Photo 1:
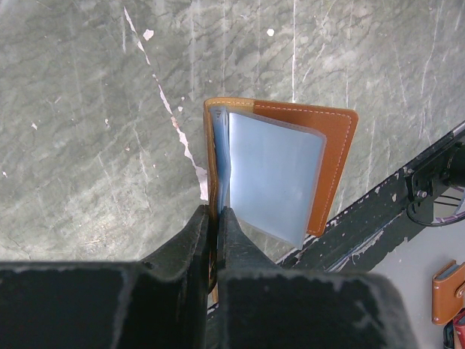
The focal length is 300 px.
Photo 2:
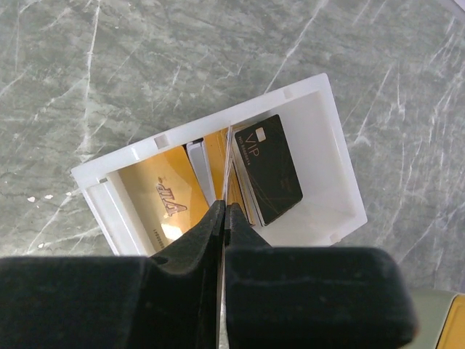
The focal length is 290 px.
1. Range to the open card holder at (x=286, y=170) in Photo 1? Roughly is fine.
It's 17 centimetres away.
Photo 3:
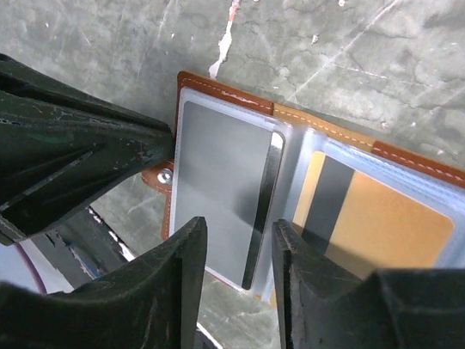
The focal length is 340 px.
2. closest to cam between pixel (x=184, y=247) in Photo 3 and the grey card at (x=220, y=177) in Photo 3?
Going with pixel (x=184, y=247) in Photo 3.
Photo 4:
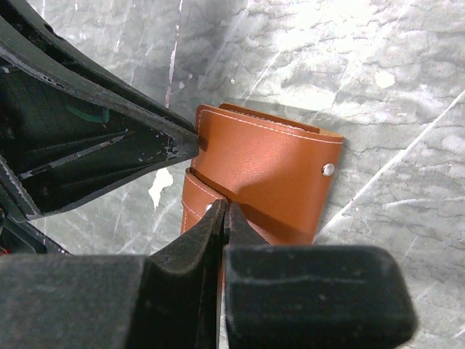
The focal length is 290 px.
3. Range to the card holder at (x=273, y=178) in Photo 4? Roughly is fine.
About 14 centimetres.
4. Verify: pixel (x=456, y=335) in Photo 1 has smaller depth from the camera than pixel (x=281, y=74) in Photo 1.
no
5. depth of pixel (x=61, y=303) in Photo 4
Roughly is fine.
Maybe 3 centimetres.
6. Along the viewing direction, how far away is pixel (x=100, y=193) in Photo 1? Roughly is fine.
Around 23 centimetres.
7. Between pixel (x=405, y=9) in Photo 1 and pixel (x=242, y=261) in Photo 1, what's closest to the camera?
I'd say pixel (x=242, y=261) in Photo 1.
